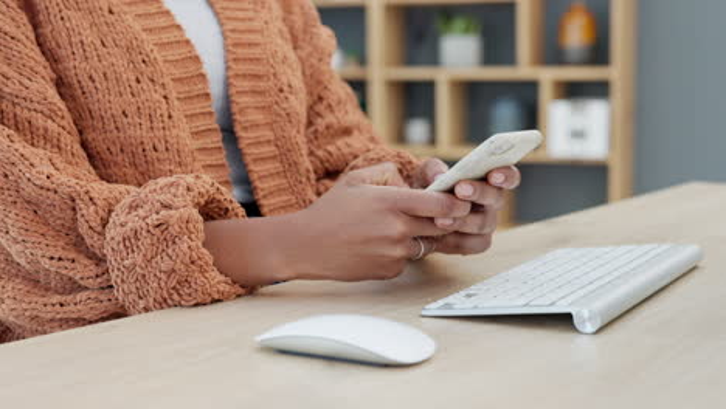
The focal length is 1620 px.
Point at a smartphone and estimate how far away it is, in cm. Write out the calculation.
Location: (489, 158)
Edge pixels: (427, 189), (539, 132)
Size in the image = sqrt((539 - 427)^2 + (189 - 132)^2) = 126 px
Actual size: about 8.5 cm
Distance = focal length * actual size / size in the image = 1620 * 8.5 / 126 = 109.3 cm
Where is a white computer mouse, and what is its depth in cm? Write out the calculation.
Location: (352, 340)
Edge pixels: (258, 336), (435, 346)
Size in the image = sqrt((435 - 258)^2 + (346 - 336)^2) = 177 px
Actual size: about 10.5 cm
Distance = focal length * actual size / size in the image = 1620 * 10.5 / 177 = 96.1 cm
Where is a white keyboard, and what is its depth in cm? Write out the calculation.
Location: (574, 282)
Edge pixels: (422, 313), (701, 257)
Size in the image = sqrt((701 - 422)^2 + (313 - 257)^2) = 285 px
Actual size: about 19.5 cm
Distance = focal length * actual size / size in the image = 1620 * 19.5 / 285 = 110.8 cm
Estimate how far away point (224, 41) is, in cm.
139.0
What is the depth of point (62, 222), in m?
1.150
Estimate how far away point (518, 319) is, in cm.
105.5
